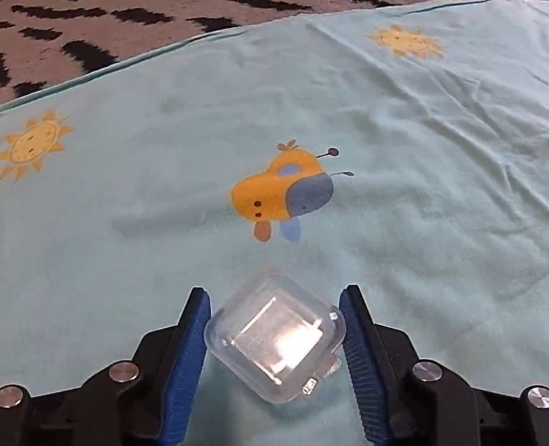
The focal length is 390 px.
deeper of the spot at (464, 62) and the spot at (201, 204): spot at (464, 62)
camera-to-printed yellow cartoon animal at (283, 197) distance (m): 0.18
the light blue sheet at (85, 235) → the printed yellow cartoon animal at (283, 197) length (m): 0.10
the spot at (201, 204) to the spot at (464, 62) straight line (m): 0.22
